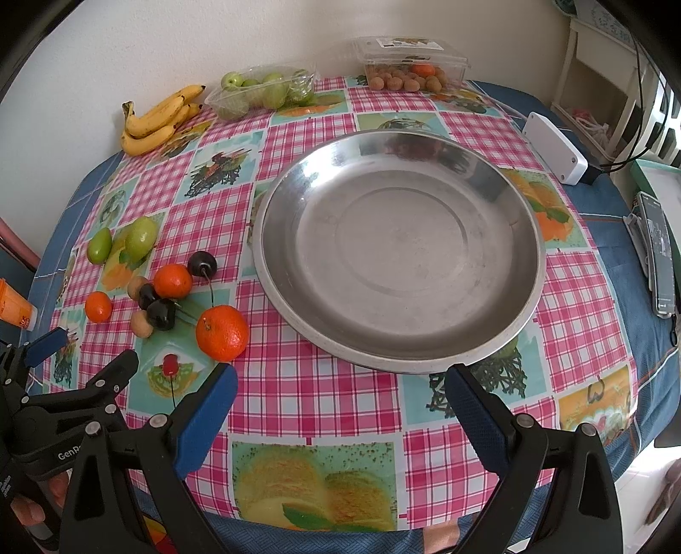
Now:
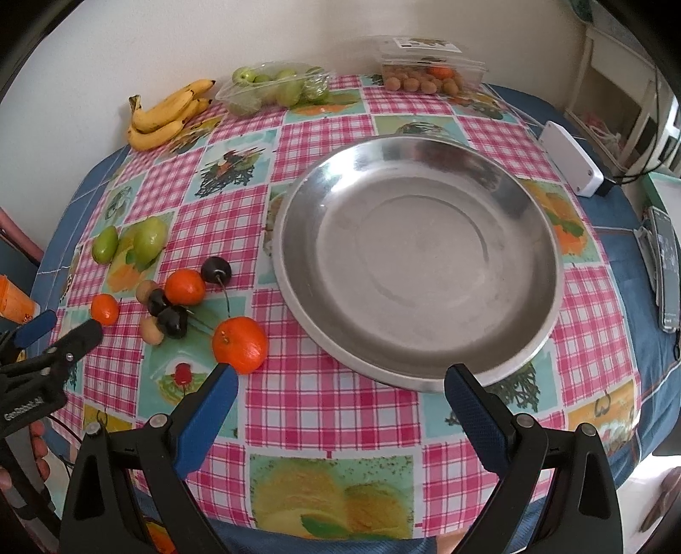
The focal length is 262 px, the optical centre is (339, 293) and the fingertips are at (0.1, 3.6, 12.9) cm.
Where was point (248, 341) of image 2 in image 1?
[229, 327]
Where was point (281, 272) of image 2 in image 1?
[261, 265]
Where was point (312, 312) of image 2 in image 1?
[292, 301]
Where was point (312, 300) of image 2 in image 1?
[291, 290]
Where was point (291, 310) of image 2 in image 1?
[271, 300]
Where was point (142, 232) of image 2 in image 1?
[133, 232]
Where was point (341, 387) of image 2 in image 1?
[320, 372]
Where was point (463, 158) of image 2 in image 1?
[441, 149]
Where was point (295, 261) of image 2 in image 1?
[275, 253]
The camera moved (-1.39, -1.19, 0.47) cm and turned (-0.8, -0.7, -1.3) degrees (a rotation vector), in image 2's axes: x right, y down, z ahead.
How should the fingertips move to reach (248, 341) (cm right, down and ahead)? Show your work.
In image 1: (229, 327)
Lens distortion: small
With the camera's turn undone = (229, 327) rotated by (0.8, 0.7, 1.3) degrees = (232, 321)
Shift in y = 321 - 341 = -20 px
Pixels from centre = 321 - 293 = 28 px
Depth = (focal length * move down - pixels from centre * move ahead) / shift = (262 * (-1.19) - 28 * 0.47) / (-20) = (-311.78 - 13.16) / (-20) = -324.94 / (-20) = 16.2 cm
Right of the camera ~ -5.9 cm
Down from the camera ~ 3.1 cm
From the fingertips = (right, down, depth) - fingertips = (-5.9, 3.1, 16.2) - (0.1, 3.6, 12.9) = (-6.0, -0.5, 3.3) cm
Is that point where the fingertips would close? no
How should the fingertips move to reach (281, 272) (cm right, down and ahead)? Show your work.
In image 1: (261, 265)
Lens distortion: too large to triangulate
Depth by eye ~ 17.5 cm
Right of the camera = (x - centre x) * depth / focal length = (281 - 339) * 17.5 / 262 = -3.9 cm
Down from the camera = (y - centre y) * depth / focal length = (272 - 293) * 17.5 / 262 = -1.4 cm
From the fingertips = (right, down, depth) - fingertips = (-3.9, -1.4, 17.5) - (0.1, 3.6, 12.9) = (-4.0, -5.0, 4.6) cm
Is that point where the fingertips would close? no
